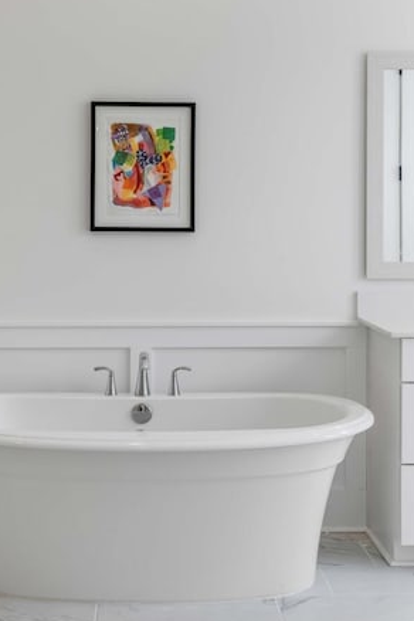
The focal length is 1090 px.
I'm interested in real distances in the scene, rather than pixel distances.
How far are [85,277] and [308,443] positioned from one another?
4.16ft

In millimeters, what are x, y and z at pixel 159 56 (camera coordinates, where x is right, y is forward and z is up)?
(-187, 4248, 1005)

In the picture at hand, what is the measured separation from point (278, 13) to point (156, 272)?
1.14 metres

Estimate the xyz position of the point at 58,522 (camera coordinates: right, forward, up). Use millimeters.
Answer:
(-470, 3515, -666)

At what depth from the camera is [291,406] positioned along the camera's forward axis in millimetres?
4183

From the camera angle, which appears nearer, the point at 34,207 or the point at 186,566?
the point at 186,566

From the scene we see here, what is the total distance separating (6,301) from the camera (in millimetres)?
4294

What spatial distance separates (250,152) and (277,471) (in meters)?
1.38

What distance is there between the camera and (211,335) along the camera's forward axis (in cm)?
436

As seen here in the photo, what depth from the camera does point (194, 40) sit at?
4253mm

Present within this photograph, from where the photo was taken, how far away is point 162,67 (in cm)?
425

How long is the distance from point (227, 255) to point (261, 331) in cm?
33

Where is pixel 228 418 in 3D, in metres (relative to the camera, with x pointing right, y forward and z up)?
(0.08, 4.24, -0.41)

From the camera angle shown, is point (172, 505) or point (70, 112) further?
point (70, 112)

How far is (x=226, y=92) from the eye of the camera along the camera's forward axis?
14.0 feet

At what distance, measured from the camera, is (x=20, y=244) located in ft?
14.0

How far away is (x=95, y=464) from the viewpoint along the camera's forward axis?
11.3 feet

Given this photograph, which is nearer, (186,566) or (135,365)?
(186,566)

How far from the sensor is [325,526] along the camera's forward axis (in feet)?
14.5

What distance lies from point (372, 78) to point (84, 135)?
1.16 m

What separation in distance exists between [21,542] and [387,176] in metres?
1.99
